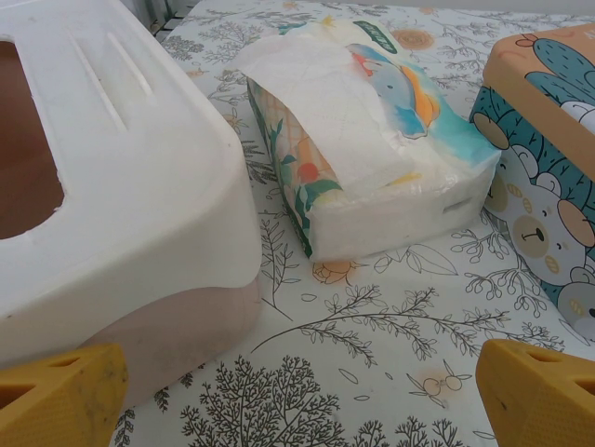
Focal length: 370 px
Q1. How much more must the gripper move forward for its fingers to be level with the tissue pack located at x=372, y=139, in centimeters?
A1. 7.0 cm

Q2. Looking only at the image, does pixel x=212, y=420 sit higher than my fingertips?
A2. no

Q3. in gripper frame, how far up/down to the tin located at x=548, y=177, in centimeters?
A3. up 2.4 cm

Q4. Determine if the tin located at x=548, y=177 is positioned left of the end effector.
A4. no

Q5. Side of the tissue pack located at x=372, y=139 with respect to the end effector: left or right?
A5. right

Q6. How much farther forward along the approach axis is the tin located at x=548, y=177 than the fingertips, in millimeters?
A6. 78 mm

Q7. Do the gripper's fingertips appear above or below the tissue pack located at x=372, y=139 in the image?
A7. below

